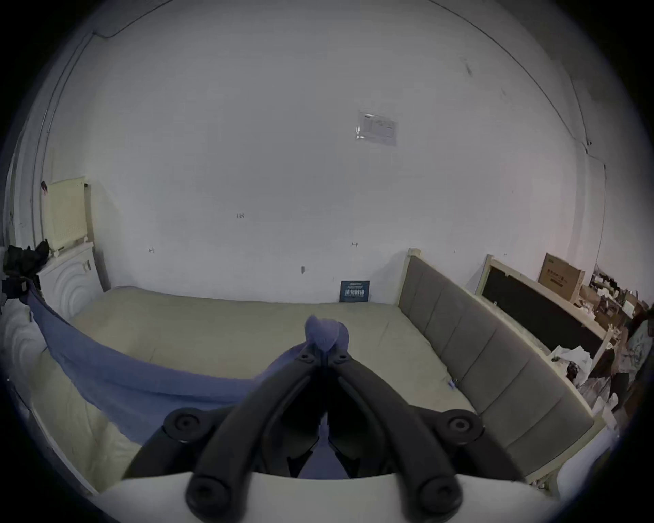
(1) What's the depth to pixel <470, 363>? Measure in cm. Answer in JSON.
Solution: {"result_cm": 48.9}
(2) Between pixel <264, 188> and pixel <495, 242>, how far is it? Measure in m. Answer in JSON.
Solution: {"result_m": 1.756}
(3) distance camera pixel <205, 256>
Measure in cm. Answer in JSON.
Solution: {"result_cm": 95.0}
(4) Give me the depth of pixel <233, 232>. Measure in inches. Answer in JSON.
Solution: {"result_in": 36.7}
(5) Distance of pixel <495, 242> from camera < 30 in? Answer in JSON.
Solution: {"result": false}
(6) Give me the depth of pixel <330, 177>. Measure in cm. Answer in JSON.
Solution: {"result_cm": 91.1}
